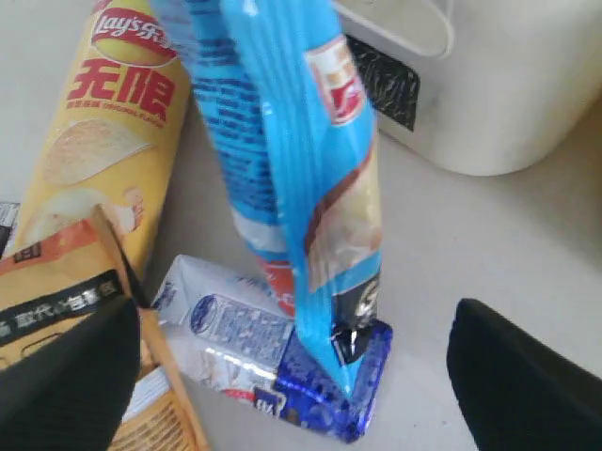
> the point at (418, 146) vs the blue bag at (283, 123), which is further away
the point at (418, 146)
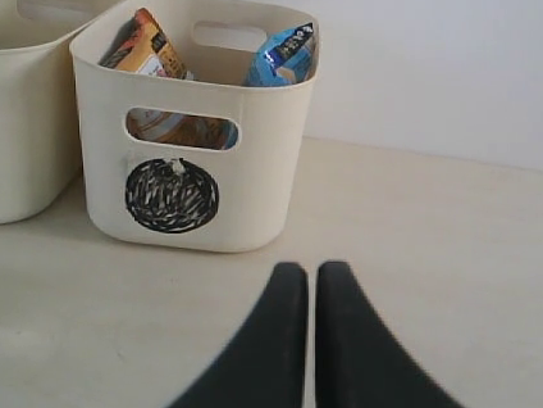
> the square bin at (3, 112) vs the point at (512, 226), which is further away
the point at (512, 226)
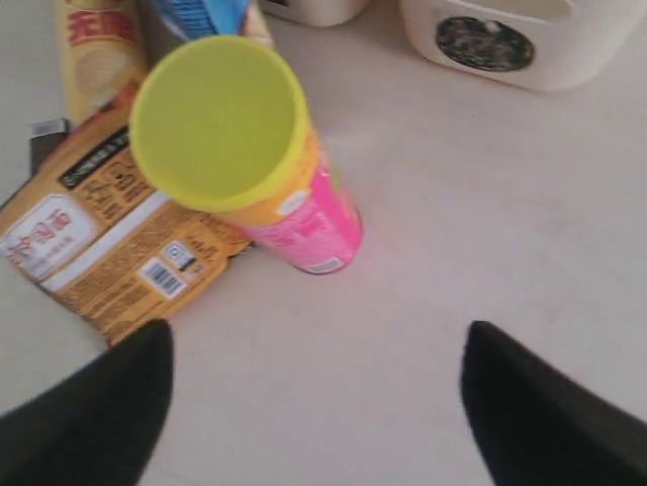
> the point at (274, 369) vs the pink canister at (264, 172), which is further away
the point at (274, 369)
